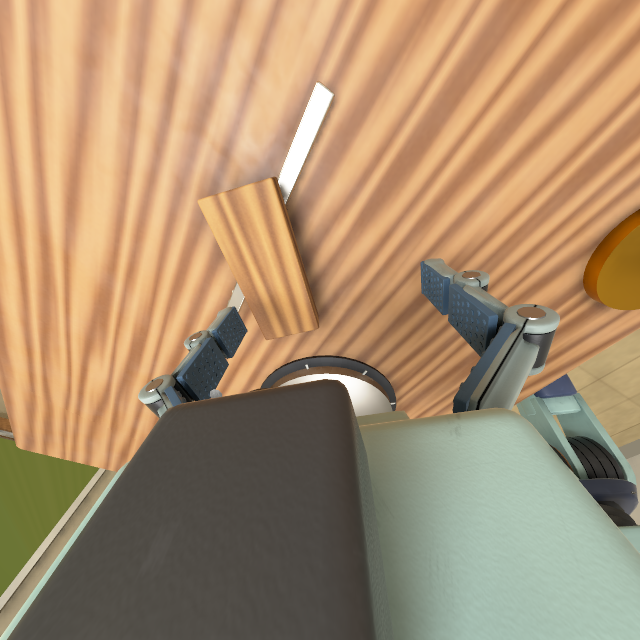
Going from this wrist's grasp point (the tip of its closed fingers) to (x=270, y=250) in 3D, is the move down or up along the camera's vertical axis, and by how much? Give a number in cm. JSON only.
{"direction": "up", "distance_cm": 4.3}

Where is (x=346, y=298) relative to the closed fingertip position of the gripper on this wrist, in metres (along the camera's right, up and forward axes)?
(0.025, 0.008, 0.080)

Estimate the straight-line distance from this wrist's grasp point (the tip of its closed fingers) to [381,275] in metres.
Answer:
0.09

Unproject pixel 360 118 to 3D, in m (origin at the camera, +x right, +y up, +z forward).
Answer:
(0.030, 0.151, 0.171)

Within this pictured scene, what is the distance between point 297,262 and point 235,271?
55 mm

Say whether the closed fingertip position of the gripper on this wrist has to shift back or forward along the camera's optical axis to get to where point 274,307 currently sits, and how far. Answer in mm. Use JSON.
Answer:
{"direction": "forward", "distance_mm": 52}

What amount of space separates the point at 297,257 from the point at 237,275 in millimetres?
56

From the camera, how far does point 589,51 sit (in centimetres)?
15.1

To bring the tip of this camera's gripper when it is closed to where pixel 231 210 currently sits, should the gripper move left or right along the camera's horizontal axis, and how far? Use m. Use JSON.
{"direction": "left", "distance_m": 0.072}

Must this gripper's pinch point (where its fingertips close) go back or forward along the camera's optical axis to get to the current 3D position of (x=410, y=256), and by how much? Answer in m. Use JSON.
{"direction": "forward", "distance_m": 0.054}

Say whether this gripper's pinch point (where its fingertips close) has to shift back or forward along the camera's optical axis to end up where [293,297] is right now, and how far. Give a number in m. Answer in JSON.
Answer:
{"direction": "forward", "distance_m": 0.046}

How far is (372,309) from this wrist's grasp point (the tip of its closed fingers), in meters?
0.10

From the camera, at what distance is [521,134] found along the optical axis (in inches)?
6.86

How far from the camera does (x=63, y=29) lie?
0.15 meters

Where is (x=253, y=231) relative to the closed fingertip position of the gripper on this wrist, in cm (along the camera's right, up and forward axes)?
(-5.8, 5.6, 1.2)

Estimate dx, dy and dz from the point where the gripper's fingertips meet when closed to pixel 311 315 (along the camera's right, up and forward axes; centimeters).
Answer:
(-1.3, -1.1, 5.8)

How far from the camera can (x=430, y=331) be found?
0.27 meters

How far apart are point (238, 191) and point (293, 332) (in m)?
0.13

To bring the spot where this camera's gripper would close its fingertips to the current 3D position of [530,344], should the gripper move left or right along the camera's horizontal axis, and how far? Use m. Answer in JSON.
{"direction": "right", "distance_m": 0.073}

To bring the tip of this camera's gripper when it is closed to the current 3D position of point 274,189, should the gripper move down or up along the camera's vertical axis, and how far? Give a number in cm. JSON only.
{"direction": "up", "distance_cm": 8.0}
